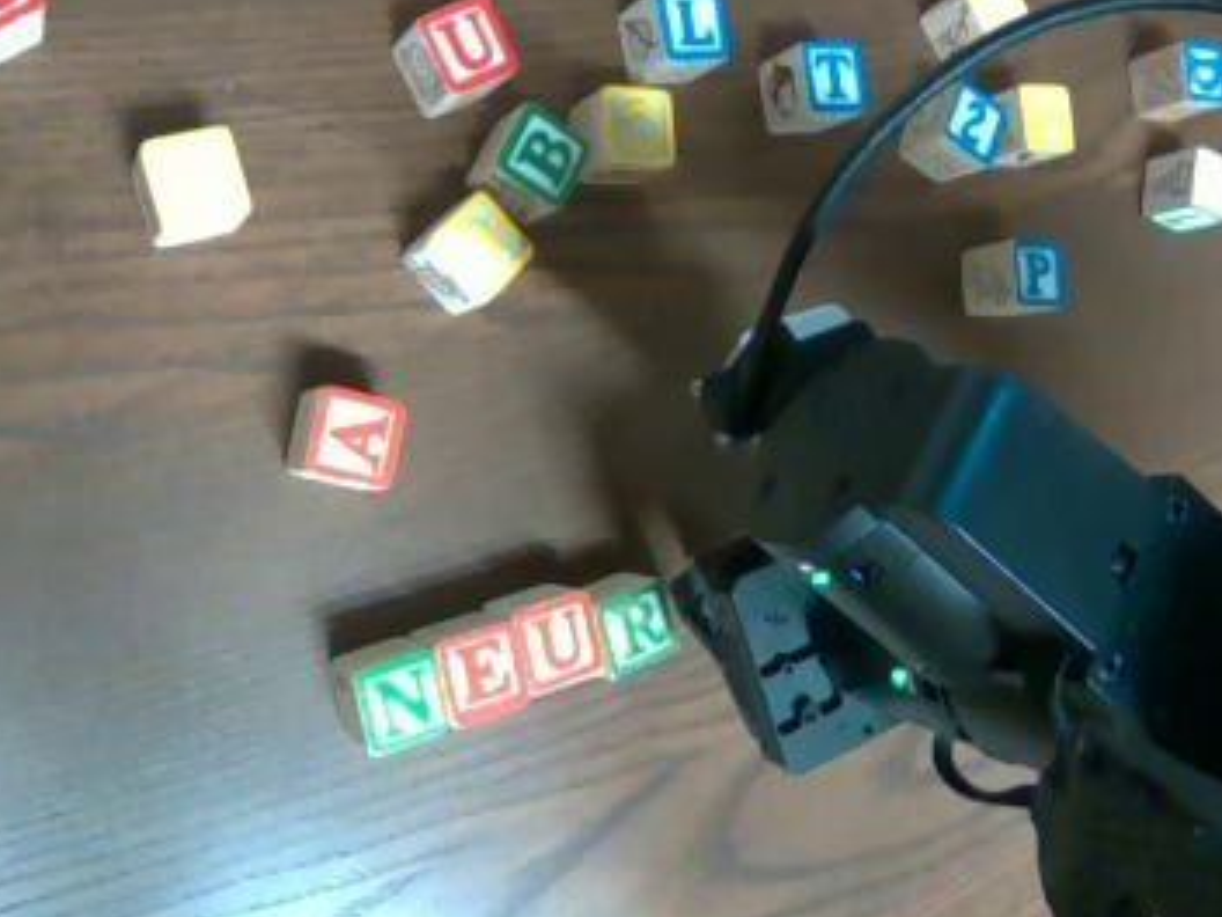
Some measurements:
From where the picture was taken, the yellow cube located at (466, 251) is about 395 mm away.
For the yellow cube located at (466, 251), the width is 38 mm.
